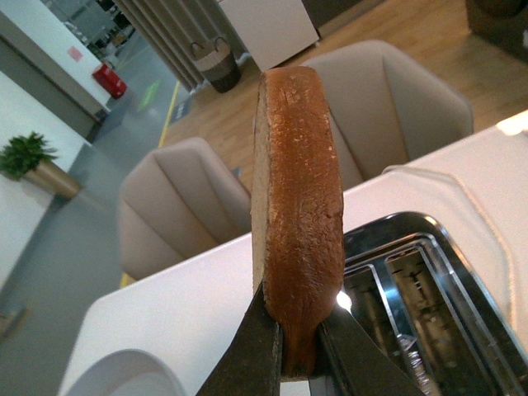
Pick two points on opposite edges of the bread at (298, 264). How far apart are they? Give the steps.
Actual size ≈ 8.7 cm
Opposite edges: (295, 67), (300, 376)
Size in pixels = √((300 − 295)² + (376 − 67)²) = 309 px
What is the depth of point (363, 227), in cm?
39.4
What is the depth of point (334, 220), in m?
0.08
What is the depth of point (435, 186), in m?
0.60
